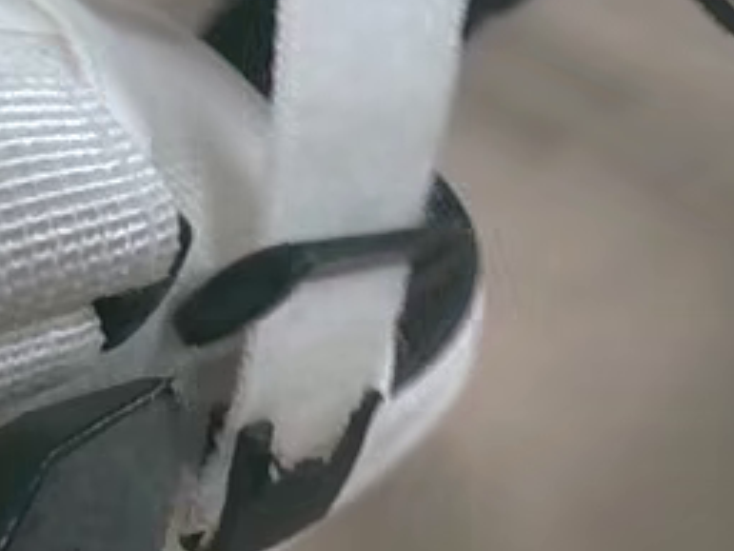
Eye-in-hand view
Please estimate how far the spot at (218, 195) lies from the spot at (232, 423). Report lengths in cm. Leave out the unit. 2.2
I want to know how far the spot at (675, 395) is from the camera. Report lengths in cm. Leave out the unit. 21.6
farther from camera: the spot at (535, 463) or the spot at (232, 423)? spot at (535, 463)
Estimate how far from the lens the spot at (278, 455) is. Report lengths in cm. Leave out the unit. 10.9
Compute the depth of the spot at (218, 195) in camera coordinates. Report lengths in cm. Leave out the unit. 11.2
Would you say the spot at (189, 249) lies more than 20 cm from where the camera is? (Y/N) N
